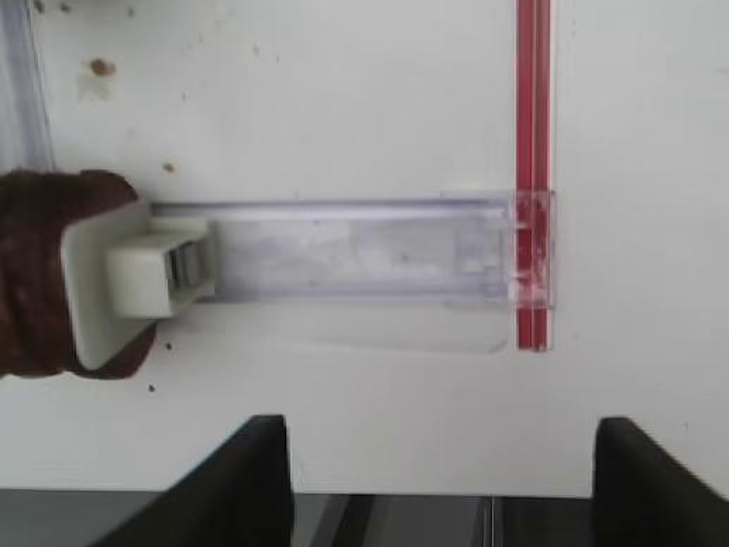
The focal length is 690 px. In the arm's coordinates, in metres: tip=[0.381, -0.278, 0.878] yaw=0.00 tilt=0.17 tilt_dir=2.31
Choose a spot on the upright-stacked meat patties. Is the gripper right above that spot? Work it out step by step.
Upright-stacked meat patties: at (38, 275)
Spot straight below the gripper: (480, 292)
Offset right in the picture: about -0.114 m
Offset up in the picture: about 0.017 m
Picture right, in the arm's axes = (cos(yaw), sin(yaw)) = (cos(0.00), sin(0.00)) = (1.000, 0.000)
Picture up, in the arm's axes = (-sin(yaw), cos(yaw)) = (0.000, 1.000)
Move = offset right * picture right + offset up * picture up = -0.114 * (1.000, 0.000) + 0.017 * (0.000, 1.000) = (-0.114, 0.017) m
Target = tip + move = (0.381, -0.278) + (-0.114, 0.017) = (0.267, -0.261) m
Length of the move = sqrt((-0.114)^2 + 0.017^2) = 0.115 m
Lined up (within 0.02 m)? 0.115 >= 0.02, so no
